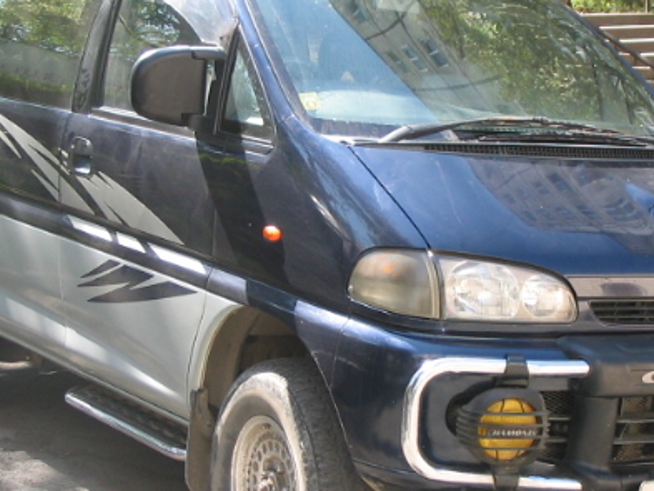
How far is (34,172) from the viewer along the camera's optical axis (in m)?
5.36

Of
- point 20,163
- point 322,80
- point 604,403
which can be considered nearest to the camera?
point 604,403

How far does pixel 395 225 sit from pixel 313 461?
74cm

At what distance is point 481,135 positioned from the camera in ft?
14.1

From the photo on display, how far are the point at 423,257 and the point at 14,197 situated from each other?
7.78ft

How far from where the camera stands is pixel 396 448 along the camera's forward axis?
3.68 meters

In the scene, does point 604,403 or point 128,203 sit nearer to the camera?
point 604,403

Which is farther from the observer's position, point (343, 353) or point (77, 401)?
point (77, 401)

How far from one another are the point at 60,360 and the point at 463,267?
219 centimetres

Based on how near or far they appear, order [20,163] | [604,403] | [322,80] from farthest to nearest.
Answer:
[20,163] > [322,80] > [604,403]

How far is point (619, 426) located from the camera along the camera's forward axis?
152 inches

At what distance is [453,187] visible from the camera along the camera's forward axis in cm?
397

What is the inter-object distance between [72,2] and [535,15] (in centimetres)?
184

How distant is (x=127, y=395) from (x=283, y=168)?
1274mm

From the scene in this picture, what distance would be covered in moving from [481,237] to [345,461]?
0.77 m

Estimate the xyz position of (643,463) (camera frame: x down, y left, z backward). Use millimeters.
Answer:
(631, -916, -3905)

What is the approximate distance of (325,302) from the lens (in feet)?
13.0

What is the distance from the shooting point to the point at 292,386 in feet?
13.4

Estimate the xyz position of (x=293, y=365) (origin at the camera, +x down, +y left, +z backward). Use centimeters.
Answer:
(37, 10, -420)

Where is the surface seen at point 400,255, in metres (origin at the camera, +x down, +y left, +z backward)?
(0.03, -0.21, -3.79)

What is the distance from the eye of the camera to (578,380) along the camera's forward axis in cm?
373

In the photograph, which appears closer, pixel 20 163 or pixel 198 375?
pixel 198 375

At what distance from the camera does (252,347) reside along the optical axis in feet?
14.8
